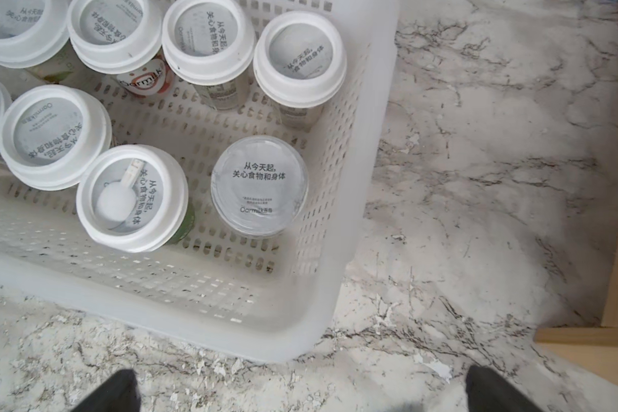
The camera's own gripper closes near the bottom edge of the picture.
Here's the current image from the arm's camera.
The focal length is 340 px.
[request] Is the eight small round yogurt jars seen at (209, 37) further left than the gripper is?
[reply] yes
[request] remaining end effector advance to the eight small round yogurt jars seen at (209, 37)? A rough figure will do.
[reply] 22 cm
